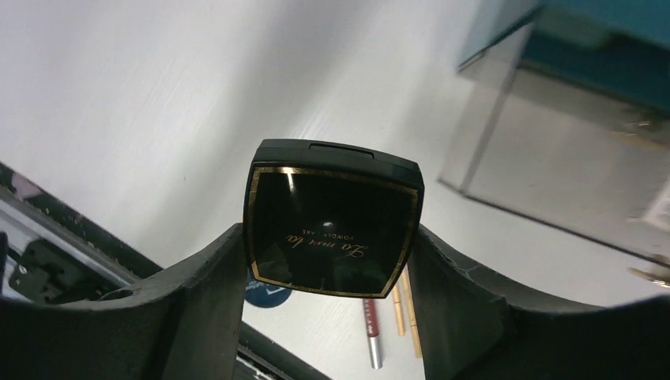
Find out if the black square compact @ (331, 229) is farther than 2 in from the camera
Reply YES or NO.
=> YES.
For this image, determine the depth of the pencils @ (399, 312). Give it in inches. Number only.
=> 14.8
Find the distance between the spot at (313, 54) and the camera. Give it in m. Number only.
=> 0.348
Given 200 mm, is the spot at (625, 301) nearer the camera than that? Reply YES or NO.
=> NO.
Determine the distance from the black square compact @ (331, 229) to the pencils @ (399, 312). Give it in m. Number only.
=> 0.282
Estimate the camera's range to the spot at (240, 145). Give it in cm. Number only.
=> 36.7
